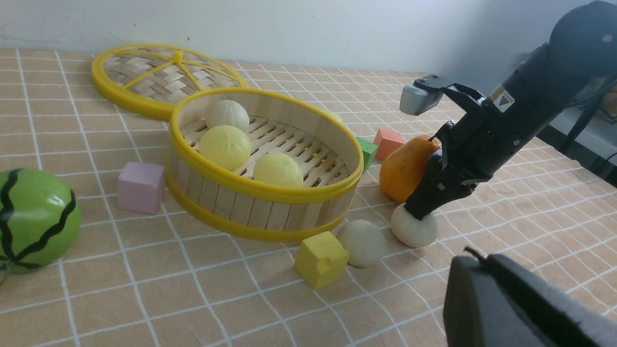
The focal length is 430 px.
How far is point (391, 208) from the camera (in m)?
0.551
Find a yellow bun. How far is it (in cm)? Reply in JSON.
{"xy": [223, 142], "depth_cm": 46.2}
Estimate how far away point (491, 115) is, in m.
0.400
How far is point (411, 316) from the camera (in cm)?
40.5
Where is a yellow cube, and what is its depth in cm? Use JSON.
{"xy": [322, 258], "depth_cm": 39.0}
